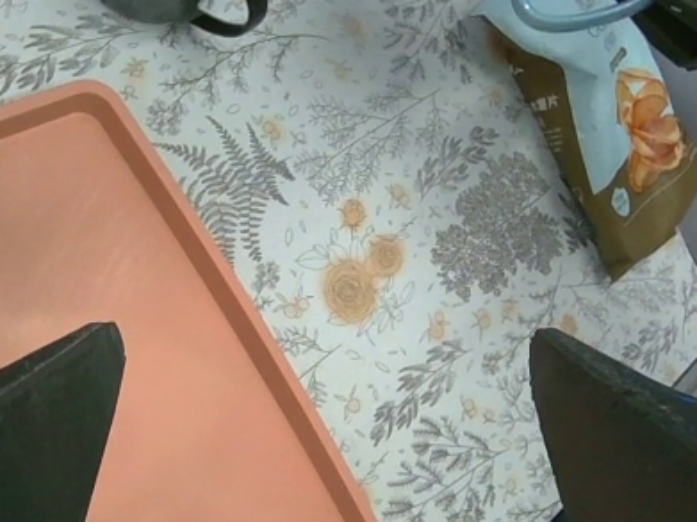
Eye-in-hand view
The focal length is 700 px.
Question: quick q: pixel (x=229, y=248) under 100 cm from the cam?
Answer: Yes

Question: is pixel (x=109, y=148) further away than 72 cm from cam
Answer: No

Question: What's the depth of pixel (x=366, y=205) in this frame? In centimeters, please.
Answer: 50.3 cm

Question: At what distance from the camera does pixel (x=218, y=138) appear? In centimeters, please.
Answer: 45.2 cm

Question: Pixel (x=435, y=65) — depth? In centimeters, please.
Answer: 56.5 cm

